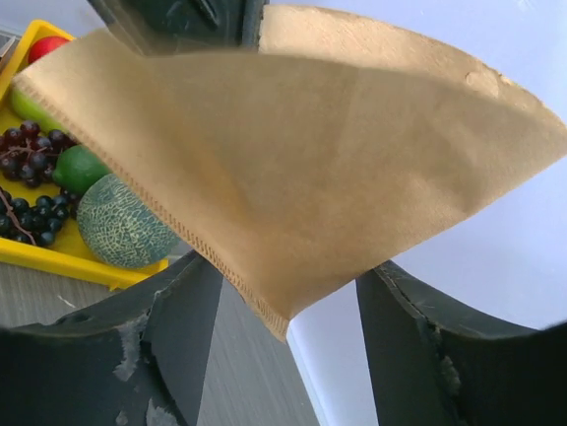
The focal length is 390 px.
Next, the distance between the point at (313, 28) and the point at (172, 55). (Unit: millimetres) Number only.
39

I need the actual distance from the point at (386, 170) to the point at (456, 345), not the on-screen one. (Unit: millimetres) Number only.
57

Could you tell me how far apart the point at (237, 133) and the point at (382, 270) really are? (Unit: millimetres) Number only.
57

